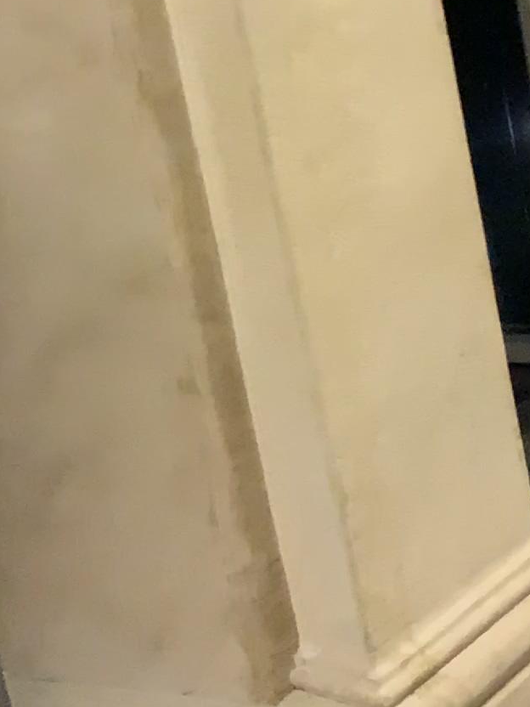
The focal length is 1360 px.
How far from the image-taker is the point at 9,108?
2.33m

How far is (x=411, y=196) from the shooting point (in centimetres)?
244

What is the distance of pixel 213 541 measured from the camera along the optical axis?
2429 millimetres

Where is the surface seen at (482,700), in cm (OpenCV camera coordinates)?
(38, 60, 249)

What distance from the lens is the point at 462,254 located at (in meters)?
2.54

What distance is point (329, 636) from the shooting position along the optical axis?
2457 mm

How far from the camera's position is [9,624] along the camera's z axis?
2.73m

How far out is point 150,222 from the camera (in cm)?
228

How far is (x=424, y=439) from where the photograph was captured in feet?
8.15

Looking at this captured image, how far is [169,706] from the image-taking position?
8.55 ft
